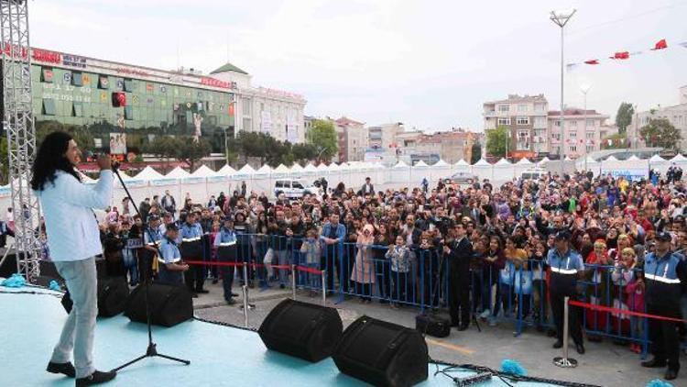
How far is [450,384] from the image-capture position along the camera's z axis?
14.0 feet

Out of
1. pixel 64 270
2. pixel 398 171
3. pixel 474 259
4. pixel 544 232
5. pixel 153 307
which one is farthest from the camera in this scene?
pixel 398 171

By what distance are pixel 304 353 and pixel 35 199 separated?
36.8 feet

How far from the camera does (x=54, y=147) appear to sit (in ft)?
12.4

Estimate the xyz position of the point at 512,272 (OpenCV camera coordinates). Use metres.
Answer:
(2.67, 1.25, 8.71)

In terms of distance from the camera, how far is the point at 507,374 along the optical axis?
175 inches

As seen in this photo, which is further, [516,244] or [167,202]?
[167,202]

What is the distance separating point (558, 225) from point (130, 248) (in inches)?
364

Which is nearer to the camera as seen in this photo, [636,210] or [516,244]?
[516,244]

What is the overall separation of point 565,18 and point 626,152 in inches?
2280

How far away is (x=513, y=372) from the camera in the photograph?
4.51 m

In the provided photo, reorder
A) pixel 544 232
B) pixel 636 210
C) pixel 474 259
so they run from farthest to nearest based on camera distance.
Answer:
pixel 636 210 → pixel 544 232 → pixel 474 259

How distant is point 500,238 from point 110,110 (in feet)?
245

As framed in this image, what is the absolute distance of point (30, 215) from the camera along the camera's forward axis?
11484mm

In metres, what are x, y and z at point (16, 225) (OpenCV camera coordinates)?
(-7.09, 0.69, 11.99)

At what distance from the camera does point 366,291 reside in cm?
1074

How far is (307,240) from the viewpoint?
11.2m

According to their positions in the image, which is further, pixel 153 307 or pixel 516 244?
pixel 516 244

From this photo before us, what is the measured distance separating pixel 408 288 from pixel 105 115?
7311 centimetres

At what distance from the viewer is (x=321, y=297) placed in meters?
11.2

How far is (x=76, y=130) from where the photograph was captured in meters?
61.6

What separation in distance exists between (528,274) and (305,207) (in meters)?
9.65

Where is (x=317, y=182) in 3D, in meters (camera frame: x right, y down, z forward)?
(-1.81, -0.73, 38.22)
